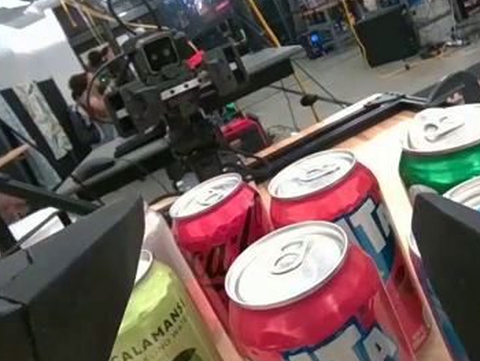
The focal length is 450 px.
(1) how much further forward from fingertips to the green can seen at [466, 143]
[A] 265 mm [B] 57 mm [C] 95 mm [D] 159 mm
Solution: C
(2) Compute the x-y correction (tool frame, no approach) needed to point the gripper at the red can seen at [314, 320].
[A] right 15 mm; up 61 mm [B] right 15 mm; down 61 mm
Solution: B
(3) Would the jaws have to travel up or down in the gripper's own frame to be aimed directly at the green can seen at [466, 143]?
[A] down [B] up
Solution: A
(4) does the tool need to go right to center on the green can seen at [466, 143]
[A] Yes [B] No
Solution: A
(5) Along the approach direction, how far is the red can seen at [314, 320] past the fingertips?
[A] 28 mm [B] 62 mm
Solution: A
